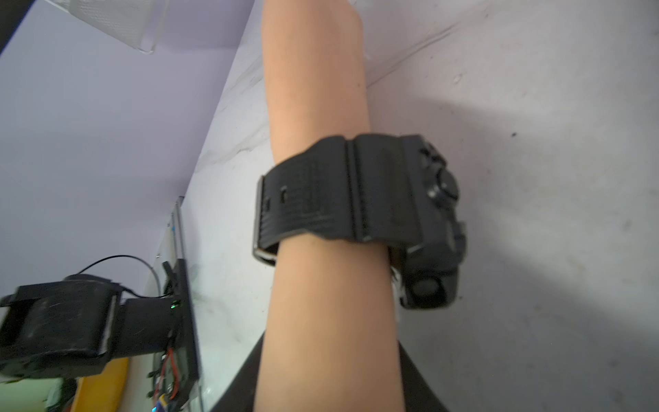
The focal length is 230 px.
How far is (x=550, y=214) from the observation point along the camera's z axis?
0.07 meters

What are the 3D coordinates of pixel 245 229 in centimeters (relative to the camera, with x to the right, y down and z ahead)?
(-8.3, 2.7, 24.1)

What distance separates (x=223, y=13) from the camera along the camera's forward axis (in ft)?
1.52

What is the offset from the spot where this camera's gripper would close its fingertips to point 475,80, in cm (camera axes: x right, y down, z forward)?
(6.5, -10.0, 0.5)

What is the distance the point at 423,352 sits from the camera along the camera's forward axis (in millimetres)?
93

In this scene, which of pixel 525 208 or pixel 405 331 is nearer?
pixel 525 208

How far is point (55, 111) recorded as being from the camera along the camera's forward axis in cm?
39.3

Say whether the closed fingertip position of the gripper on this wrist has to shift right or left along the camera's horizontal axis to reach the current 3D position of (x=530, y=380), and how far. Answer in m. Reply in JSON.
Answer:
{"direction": "right", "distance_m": 0.062}

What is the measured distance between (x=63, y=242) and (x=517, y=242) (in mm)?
721

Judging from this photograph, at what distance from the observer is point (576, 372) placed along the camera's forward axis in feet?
0.21

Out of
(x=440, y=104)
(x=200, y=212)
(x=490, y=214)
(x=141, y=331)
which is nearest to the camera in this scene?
(x=490, y=214)

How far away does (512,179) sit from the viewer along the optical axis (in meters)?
0.08

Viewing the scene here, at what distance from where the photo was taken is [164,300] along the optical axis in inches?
12.08

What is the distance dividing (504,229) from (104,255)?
0.72m

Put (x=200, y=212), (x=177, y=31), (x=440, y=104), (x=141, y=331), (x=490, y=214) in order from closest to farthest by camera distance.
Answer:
(x=490, y=214)
(x=440, y=104)
(x=141, y=331)
(x=200, y=212)
(x=177, y=31)

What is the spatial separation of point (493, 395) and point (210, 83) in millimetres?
598

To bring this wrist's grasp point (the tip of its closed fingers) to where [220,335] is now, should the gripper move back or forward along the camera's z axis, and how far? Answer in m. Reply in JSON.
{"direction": "forward", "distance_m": 0.133}

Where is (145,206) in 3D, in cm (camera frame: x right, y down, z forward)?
(-41.0, 1.1, 52.6)

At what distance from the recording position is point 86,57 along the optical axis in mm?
389

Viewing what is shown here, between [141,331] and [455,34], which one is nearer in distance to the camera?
[455,34]

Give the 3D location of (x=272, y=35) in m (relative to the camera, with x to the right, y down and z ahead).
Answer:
(-0.023, -0.066, 0.099)

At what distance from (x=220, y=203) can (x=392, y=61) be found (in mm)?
269

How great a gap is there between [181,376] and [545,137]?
354 mm

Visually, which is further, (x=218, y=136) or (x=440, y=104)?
(x=218, y=136)

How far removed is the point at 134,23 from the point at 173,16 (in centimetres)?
13.9

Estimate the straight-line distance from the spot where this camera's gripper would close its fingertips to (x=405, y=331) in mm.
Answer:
35

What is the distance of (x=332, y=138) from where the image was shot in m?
0.07
